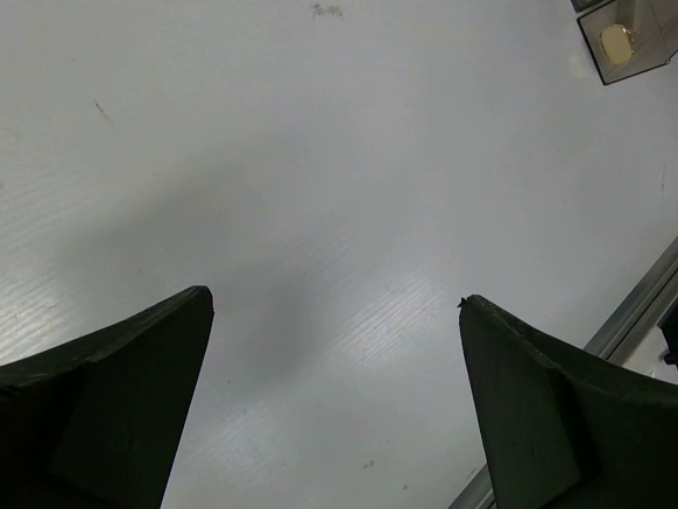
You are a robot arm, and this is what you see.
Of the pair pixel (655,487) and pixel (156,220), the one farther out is pixel (156,220).
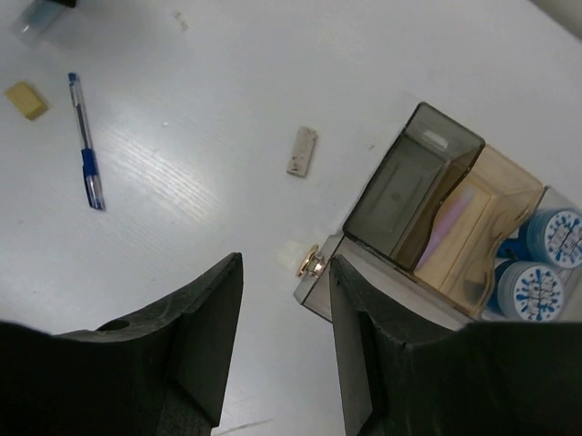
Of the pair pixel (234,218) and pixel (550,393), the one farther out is pixel (234,218).
